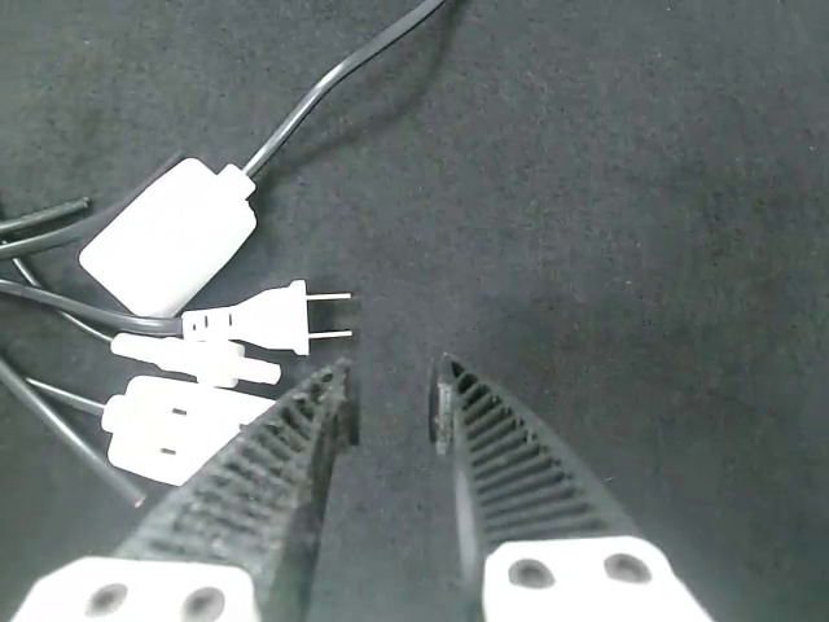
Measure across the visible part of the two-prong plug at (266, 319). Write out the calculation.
Real size ~ 1.8 cm
Opposite edges: (266, 290), (266, 349)
Apparent size = 349 - 290 = 59 px
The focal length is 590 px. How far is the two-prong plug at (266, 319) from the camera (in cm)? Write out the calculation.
Distance = focal length * real size / apparent size = 590 * 1.8 / 59 = 18.0 cm
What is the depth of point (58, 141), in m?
0.205
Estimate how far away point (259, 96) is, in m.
0.211
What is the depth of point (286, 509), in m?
0.090
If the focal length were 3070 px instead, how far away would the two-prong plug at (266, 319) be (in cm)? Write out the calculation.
Distance = focal length * real size / apparent size = 3070 * 1.8 / 59 = 93.7 cm
